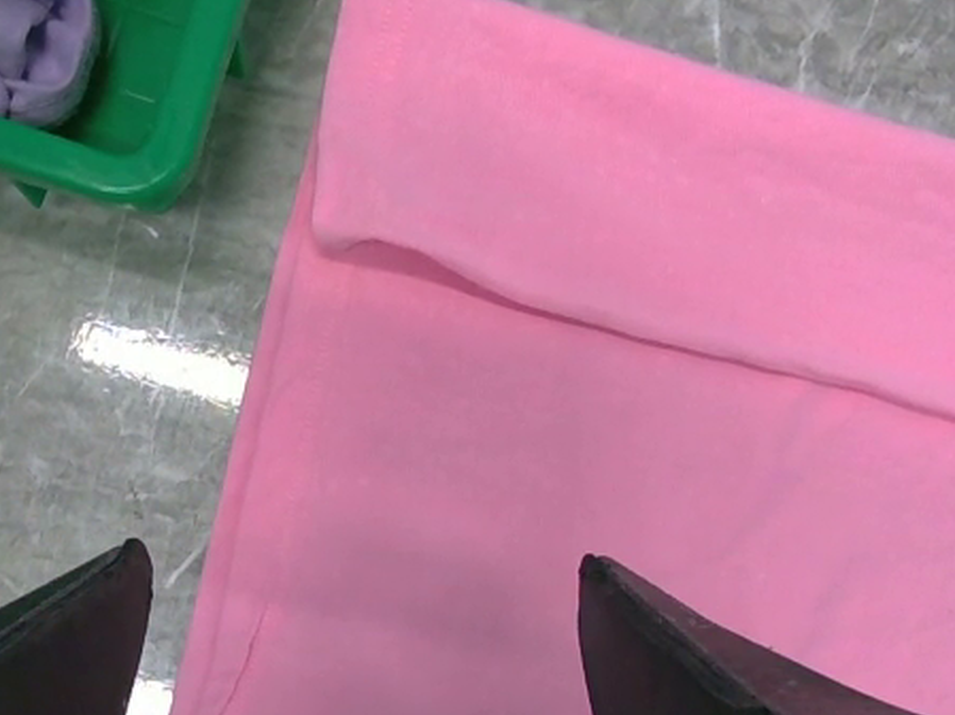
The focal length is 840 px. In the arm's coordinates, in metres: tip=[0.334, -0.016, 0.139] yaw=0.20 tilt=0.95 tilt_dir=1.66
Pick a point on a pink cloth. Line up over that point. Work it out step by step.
Pink cloth: at (645, 307)
Spot straight below the gripper: (322, 547)
Error right in the picture ≈ 0.110 m
Error up in the picture ≈ 0.084 m
Picture right, in the arm's axes = (cos(yaw), sin(yaw)) = (cos(0.20), sin(0.20)) = (0.980, 0.199)
Picture up, in the arm's axes = (-sin(yaw), cos(yaw)) = (-0.199, 0.980)
Move = error right × picture right + error up × picture up = 0.110 × (0.980, 0.199) + 0.084 × (-0.199, 0.980) = (0.091, 0.104) m
Target = tip + move = (0.334, -0.016) + (0.091, 0.104) = (0.425, 0.088) m
Distance to move = √(0.091² + 0.104²) = 0.138 m
Lined up to begin with (within 0.02 m)? 0.138 ≥ 0.02, so no
